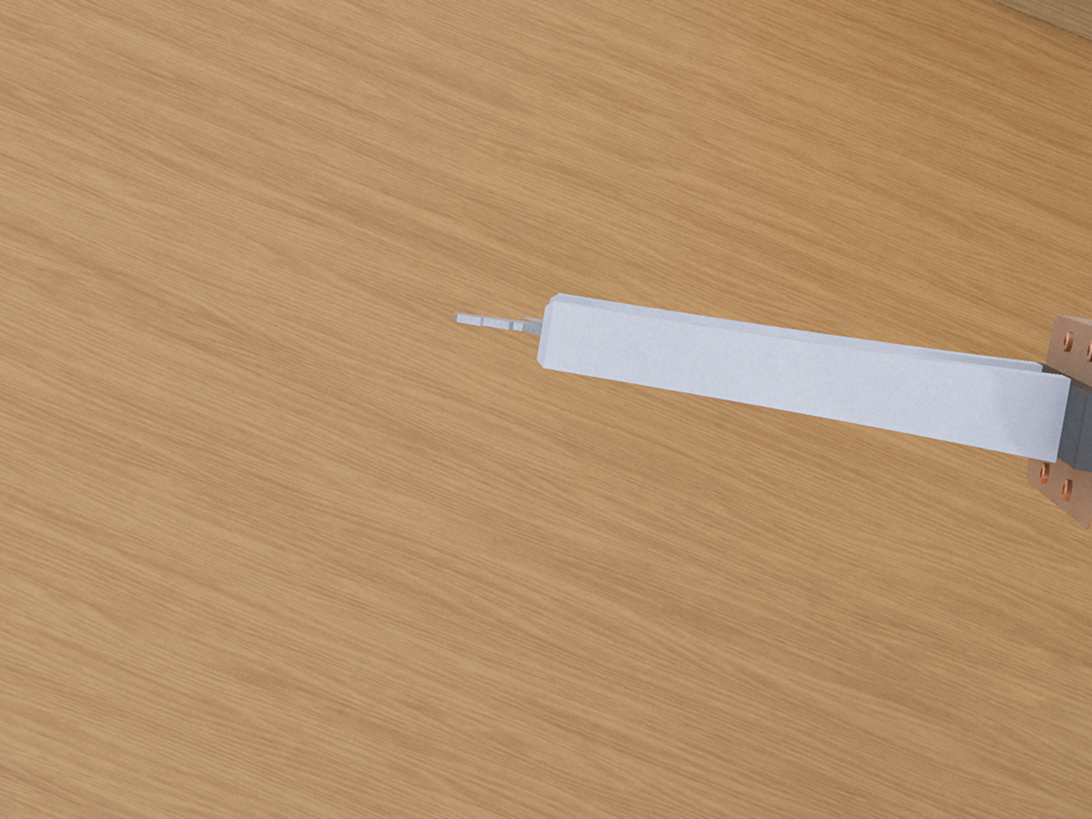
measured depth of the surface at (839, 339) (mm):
650
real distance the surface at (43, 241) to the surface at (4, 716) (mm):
440
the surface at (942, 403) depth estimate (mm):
609
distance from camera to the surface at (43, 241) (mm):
2102
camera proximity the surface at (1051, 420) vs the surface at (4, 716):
surface at (1051, 420)
